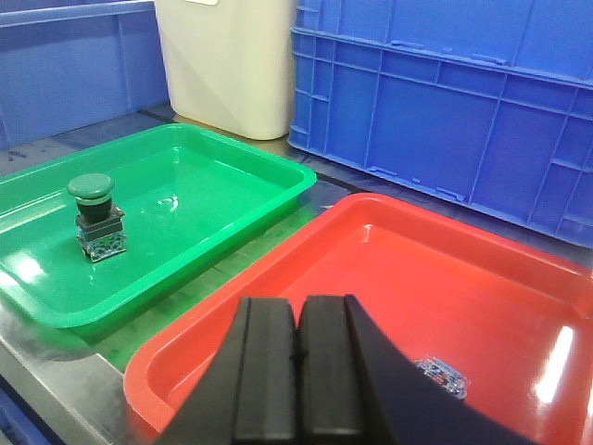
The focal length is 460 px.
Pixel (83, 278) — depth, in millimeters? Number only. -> 403
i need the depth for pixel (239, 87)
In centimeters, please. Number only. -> 63.6
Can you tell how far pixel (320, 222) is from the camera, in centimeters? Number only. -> 44.0
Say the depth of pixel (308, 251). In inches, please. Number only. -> 16.7
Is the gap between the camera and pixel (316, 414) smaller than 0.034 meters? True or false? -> false
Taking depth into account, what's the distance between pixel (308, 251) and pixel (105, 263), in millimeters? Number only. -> 188
